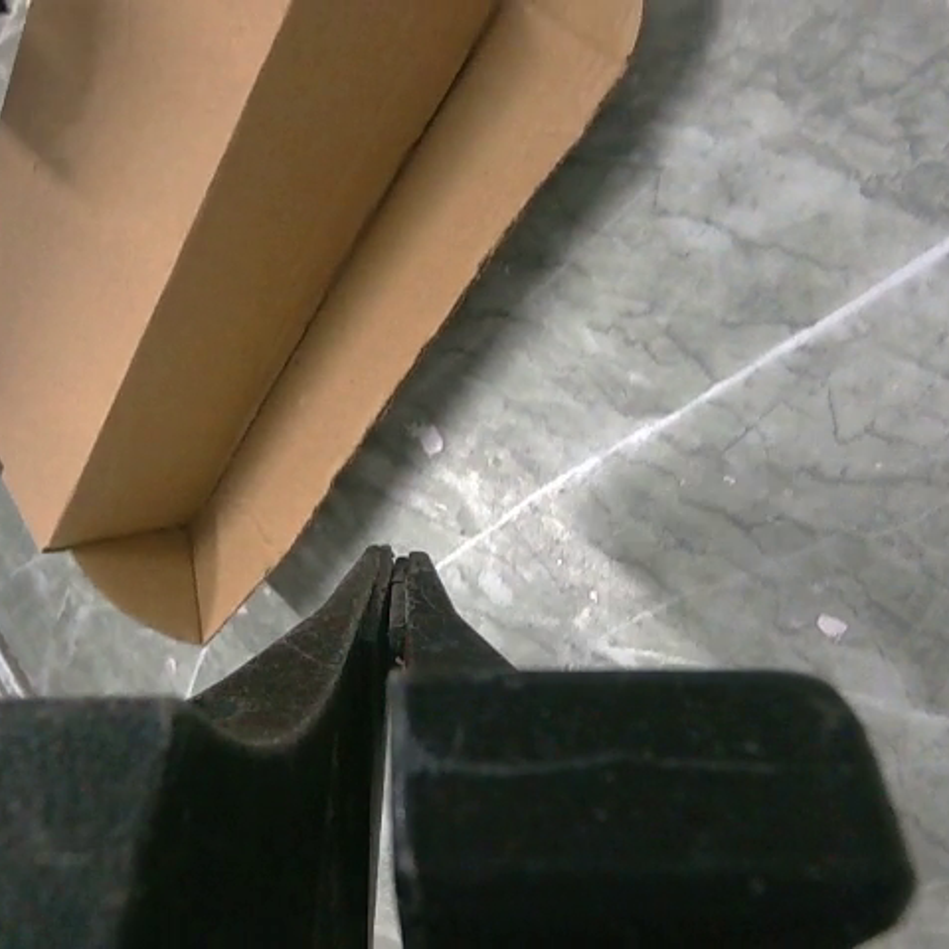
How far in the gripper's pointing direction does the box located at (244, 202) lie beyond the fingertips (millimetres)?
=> 69
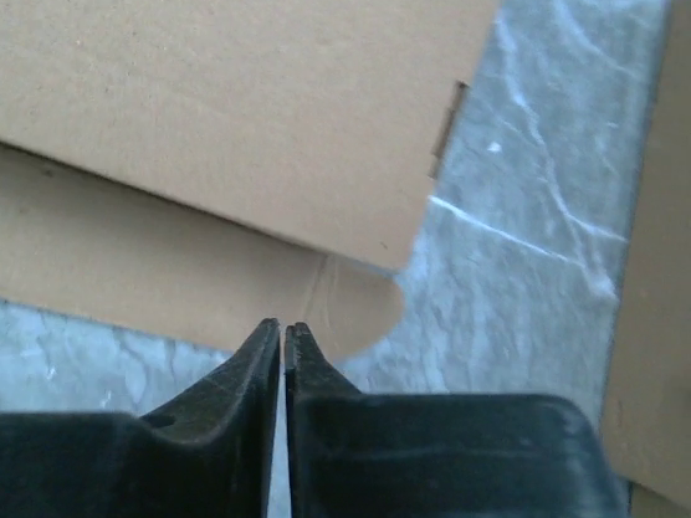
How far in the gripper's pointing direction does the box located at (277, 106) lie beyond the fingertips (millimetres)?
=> 34
